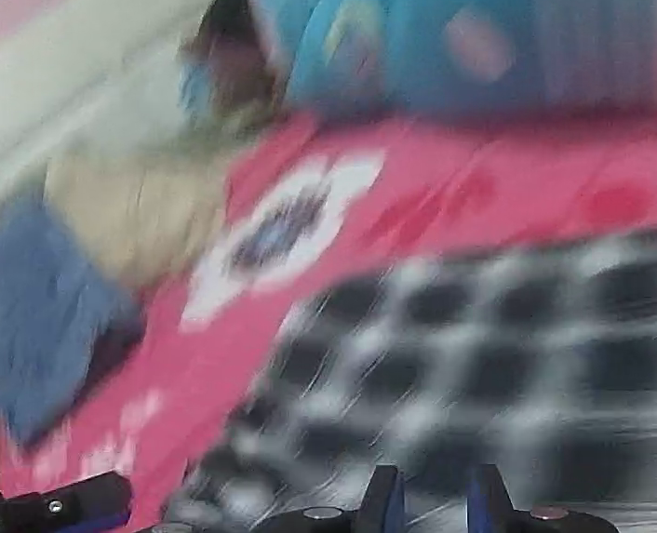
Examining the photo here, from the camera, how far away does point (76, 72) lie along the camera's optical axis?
3.996ft

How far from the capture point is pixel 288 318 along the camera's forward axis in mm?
494

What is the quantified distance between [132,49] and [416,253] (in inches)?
39.06

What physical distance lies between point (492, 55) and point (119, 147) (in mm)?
925

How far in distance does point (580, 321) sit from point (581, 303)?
0.014 metres

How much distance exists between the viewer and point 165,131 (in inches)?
51.23

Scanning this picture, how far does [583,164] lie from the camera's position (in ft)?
1.508

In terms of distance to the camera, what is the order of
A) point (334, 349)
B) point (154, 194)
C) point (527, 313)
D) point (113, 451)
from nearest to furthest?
point (527, 313) < point (334, 349) < point (113, 451) < point (154, 194)

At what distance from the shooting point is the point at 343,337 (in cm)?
43.9

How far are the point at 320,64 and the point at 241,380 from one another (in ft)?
1.316

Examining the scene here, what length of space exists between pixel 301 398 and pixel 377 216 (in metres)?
0.232

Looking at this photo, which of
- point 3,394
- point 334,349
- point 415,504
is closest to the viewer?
point 415,504

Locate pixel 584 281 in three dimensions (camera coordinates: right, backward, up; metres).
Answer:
(0.134, -0.348, -0.007)

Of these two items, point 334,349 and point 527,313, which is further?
point 334,349

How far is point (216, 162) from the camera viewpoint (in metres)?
1.063

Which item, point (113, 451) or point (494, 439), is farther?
point (113, 451)

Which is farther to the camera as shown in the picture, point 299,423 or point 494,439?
point 299,423

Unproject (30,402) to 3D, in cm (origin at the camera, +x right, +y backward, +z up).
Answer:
(-29.6, -62.8, -12.6)

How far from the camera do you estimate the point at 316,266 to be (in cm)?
58.4

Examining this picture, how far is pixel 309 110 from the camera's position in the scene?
2.659 ft

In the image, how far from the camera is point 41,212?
0.735 m

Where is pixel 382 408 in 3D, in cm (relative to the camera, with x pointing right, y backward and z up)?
(2.8, -36.2, -7.5)

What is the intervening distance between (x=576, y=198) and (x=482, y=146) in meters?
0.163
